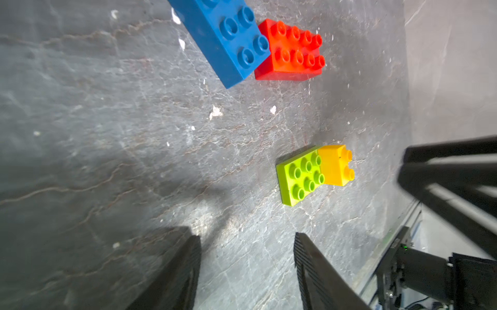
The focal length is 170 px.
**Question:** Where's the lime green brick @ (296, 178) relative to the claw, left or right? Tell me briefly.
**Answer:** From what I can see, right.

**Question:** Say whether the yellow brick @ (334, 166) is less than 20cm from the pincer tips. Write 1 for yes and 0 for no.
**Answer:** 1

**Question:** From the gripper's perspective, how far above or below its aim is the lime green brick @ (296, 178)? Answer in a sentence.
**Answer:** I'd say 0.9cm up.

